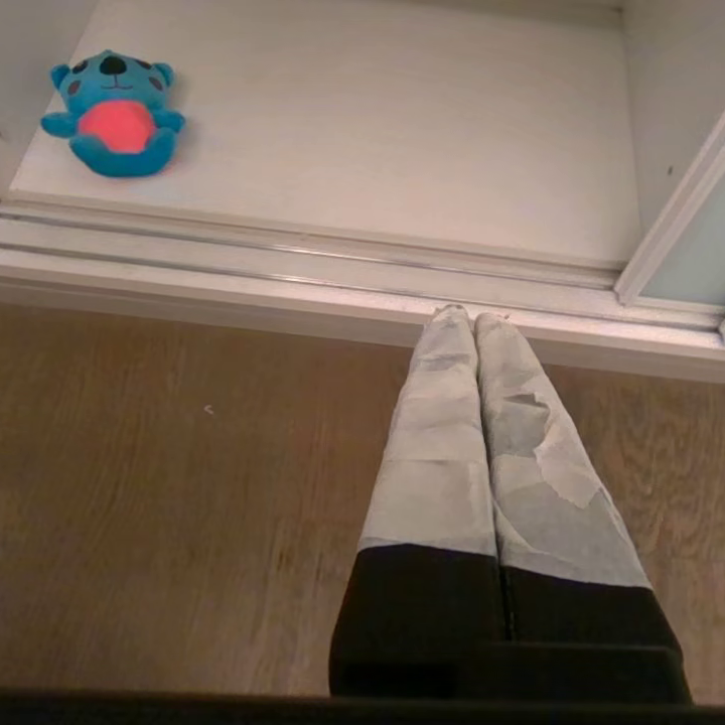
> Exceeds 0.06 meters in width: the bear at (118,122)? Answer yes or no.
Yes.
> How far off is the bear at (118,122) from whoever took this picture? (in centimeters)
70.0
